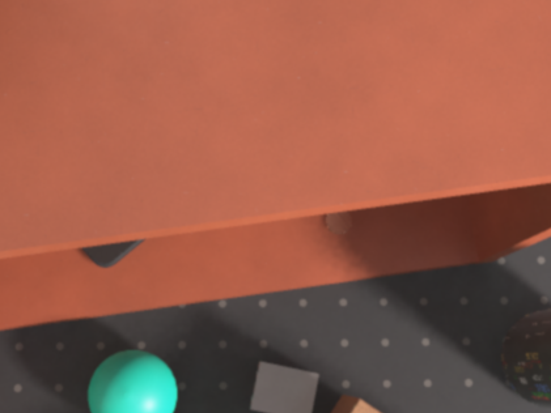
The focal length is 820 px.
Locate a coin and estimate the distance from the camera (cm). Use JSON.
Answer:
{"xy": [339, 222], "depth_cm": 56.5}

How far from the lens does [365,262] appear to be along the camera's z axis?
56.2cm

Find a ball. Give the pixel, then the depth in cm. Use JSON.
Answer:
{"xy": [132, 394], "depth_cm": 49.6}

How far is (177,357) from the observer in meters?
0.557

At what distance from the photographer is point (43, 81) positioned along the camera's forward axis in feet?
0.938

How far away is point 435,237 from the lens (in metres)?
0.567

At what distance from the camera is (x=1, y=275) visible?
21.64 inches

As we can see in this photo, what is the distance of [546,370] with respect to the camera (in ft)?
1.584

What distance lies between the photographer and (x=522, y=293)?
57.6 centimetres

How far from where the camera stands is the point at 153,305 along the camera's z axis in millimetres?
550
